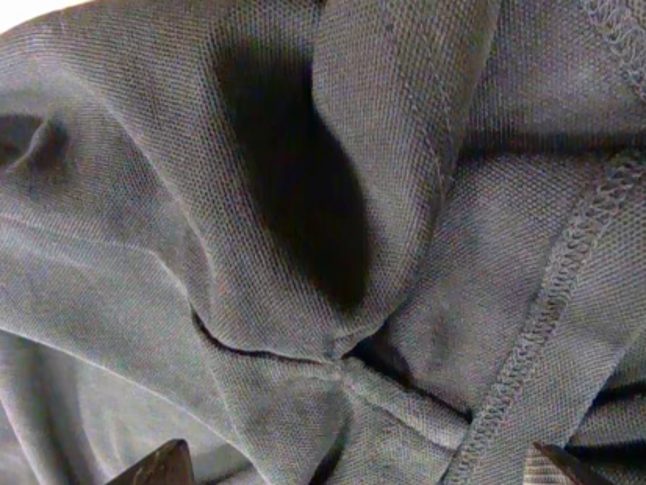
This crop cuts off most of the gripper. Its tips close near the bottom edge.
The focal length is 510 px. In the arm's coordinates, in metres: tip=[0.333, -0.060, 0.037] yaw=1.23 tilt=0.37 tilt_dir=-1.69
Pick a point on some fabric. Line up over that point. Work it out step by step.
Fabric: at (363, 241)
Going straight down, the gripper lands at: (427, 347)
Offset right in the picture ≈ -0.014 m
Offset up in the picture ≈ 0.029 m
Picture right, in the arm's axes = (cos(yaw), sin(yaw)) = (cos(1.23), sin(1.23)) = (0.334, 0.942)
Picture up, in the arm's axes = (-sin(yaw), cos(yaw)) = (-0.942, 0.334)
Move = offset right × picture right + offset up × picture up = -0.014 × (0.334, 0.942) + 0.029 × (-0.942, 0.334) = (-0.032, -0.004) m
Goal = tip + move = (0.333, -0.060) + (-0.032, -0.004) = (0.301, -0.064) m
Distance to move = √((-0.032)² + (-0.004)²) = 0.032 m
Lined up before the move (within 0.02 m)? 0.032 ≥ 0.02, so no
